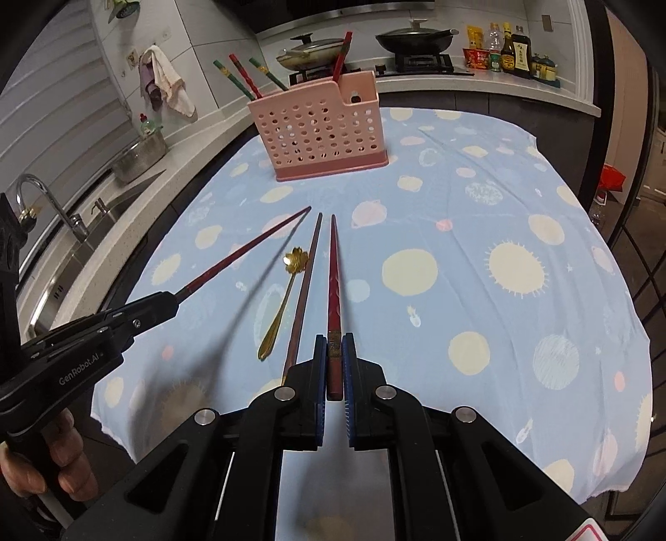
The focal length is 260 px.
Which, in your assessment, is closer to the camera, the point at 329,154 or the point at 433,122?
the point at 329,154

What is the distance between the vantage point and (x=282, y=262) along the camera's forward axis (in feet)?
0.89

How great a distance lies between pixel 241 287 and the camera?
0.863 ft

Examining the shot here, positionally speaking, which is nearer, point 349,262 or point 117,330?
point 117,330

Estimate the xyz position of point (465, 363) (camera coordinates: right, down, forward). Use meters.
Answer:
(0.095, 0.061, 0.163)

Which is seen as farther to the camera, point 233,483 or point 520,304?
point 520,304

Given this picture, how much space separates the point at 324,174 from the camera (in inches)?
14.65

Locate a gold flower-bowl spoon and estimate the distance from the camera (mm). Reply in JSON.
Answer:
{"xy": [296, 261], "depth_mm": 254}

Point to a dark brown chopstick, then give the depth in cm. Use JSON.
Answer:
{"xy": [306, 284], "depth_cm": 24.5}

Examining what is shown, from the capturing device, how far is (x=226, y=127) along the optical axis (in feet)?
2.09

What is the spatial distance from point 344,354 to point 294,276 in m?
0.16

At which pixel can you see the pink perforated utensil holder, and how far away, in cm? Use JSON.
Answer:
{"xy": [321, 130], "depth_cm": 31.9}

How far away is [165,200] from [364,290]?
469 mm

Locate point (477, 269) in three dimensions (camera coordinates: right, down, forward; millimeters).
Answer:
(130, -9, 209)

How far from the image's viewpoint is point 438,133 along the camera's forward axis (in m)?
0.41

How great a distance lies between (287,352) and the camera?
0.20m

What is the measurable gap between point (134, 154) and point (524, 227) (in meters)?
1.05

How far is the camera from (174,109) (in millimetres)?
692

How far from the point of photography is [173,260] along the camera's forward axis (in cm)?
33.7

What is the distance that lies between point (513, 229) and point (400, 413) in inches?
10.04
